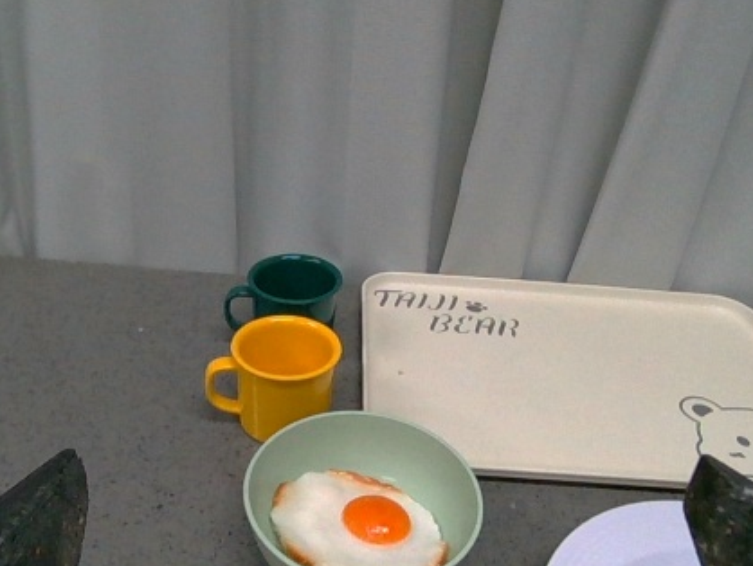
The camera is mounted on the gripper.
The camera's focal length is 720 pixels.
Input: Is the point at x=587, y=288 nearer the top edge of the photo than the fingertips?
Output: yes
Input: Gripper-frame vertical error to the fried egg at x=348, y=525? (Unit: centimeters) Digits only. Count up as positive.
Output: -23.8
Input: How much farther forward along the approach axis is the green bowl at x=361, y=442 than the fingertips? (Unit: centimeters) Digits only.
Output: 29.4
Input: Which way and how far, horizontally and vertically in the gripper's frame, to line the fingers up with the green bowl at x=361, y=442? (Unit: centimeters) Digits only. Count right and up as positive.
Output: (2.1, -22.0)
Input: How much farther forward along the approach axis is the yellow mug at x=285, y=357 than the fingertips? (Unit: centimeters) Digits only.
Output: 38.4
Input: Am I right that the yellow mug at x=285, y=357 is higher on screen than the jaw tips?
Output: yes
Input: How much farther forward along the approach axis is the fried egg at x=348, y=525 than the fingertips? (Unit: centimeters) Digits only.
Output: 23.6
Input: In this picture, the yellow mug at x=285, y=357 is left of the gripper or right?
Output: left
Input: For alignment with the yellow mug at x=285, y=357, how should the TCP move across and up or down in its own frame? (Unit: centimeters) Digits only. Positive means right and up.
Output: (-3.1, -21.1)
